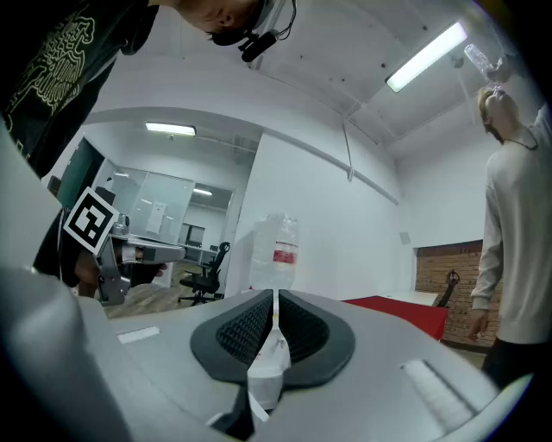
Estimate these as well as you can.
does the bottle at pixel <274, 245> sit further than 0.8 m away from the lens
=> No
